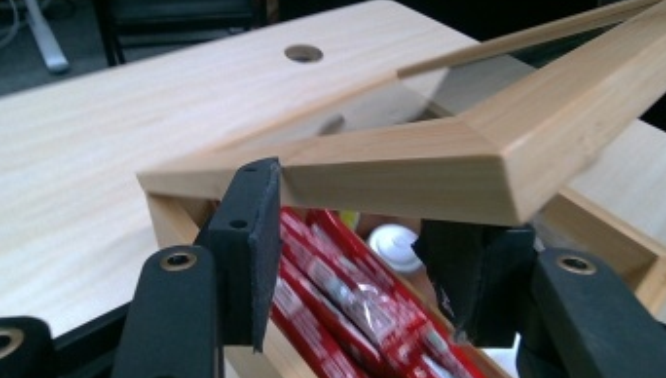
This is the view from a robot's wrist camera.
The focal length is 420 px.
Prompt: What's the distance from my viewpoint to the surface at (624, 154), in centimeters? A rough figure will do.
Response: 45 centimeters

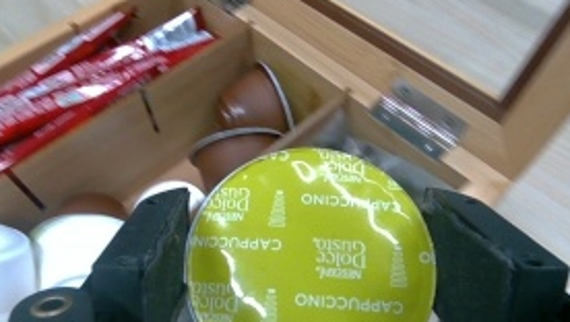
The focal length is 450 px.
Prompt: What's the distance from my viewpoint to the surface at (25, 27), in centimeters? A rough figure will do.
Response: 36 centimeters

